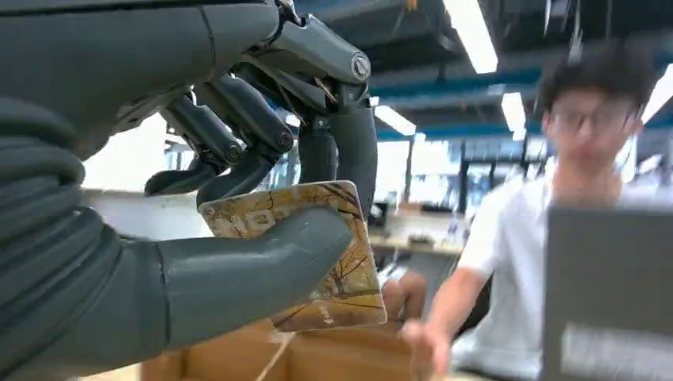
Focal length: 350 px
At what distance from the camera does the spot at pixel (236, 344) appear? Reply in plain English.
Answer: From the lens, the spot at pixel (236, 344) is about 30.2 cm away.
